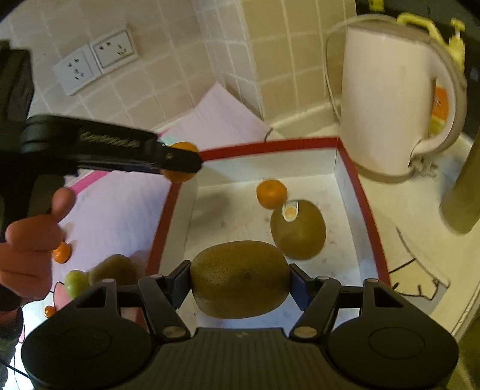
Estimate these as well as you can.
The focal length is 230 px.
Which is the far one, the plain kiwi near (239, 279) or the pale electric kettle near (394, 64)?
The farther one is the pale electric kettle.
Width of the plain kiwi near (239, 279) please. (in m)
Probably around 0.05 meters.
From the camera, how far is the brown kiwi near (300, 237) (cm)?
The brown kiwi near (300, 237) sits about 21 centimeters away.
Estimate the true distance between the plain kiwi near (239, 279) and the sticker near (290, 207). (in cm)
Approximately 14 centimeters.
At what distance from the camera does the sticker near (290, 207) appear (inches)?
The camera is 9 inches from the sticker near (290, 207).
